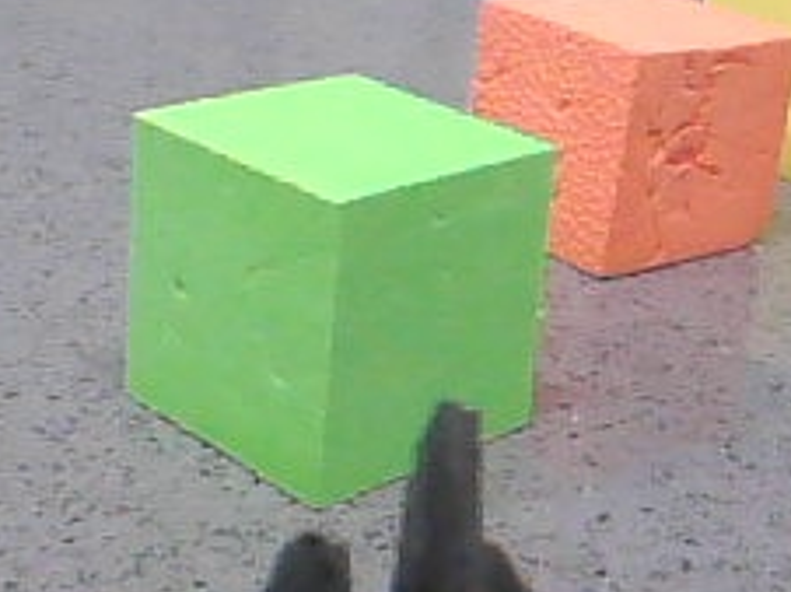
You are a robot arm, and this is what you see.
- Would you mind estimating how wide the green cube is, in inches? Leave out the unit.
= 3.2
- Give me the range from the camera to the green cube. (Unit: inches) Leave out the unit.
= 11.8
